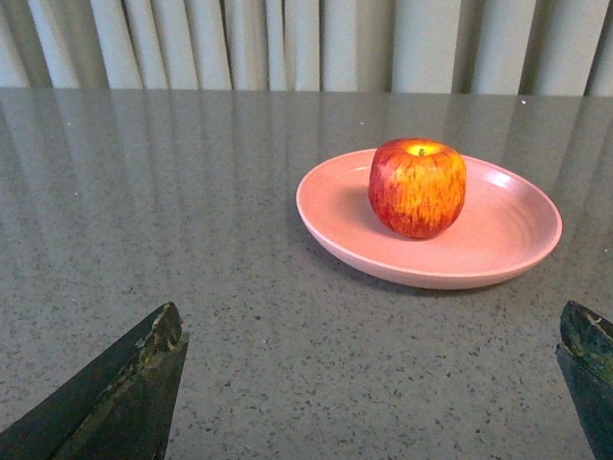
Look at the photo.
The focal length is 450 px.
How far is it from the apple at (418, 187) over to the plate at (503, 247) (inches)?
3.3 in

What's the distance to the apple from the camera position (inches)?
11.8 in

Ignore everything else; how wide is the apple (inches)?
2.6 in

